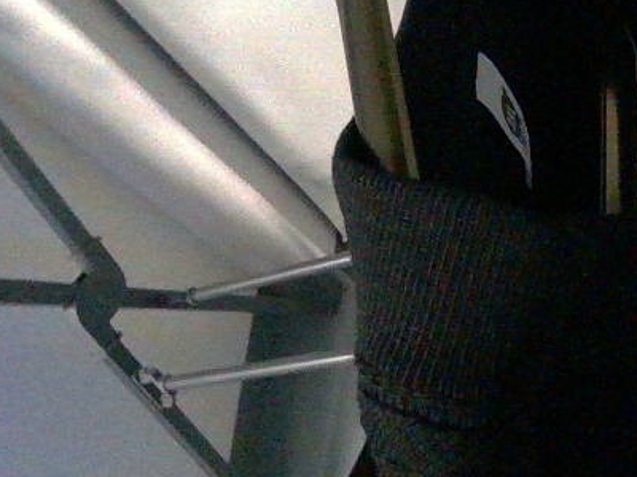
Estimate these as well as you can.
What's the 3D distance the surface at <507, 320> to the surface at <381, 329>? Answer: Around 13 mm.
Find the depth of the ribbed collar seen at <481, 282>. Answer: Roughly 63 mm from the viewpoint.
